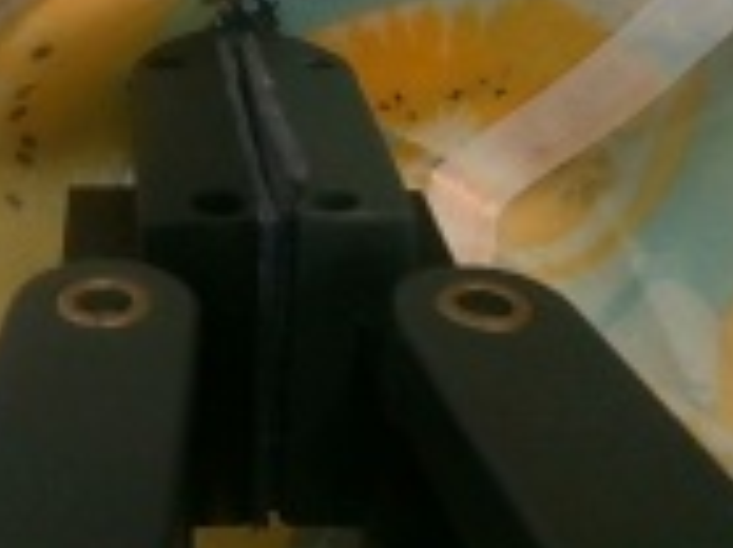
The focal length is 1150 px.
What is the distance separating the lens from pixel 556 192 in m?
0.112

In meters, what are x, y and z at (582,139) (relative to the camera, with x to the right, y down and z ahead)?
(0.019, -0.013, 0.109)

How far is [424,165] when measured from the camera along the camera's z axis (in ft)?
0.359

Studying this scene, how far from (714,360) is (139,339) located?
5.8 cm

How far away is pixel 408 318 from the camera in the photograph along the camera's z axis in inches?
3.02

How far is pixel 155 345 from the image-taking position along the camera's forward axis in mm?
71

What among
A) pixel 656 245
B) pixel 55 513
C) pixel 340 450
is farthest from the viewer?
pixel 656 245

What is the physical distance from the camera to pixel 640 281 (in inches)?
4.37

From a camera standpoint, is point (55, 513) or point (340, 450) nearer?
point (55, 513)

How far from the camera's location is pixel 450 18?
4.09 inches

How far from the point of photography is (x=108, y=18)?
0.096m

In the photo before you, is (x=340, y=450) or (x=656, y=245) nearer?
(x=340, y=450)

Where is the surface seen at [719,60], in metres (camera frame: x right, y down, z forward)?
(0.033, -0.021, 0.117)

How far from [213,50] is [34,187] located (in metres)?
0.020

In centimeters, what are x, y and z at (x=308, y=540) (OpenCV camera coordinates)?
(-0.5, 2.0, 8.8)

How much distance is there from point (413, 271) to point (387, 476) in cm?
1.5

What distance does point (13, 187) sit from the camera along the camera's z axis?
9.7 centimetres

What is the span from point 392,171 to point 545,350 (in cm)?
2.0

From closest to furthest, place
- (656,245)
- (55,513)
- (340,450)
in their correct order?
(55,513), (340,450), (656,245)

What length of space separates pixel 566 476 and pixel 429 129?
0.050 meters

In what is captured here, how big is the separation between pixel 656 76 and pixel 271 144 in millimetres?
38

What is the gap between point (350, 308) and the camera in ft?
0.276
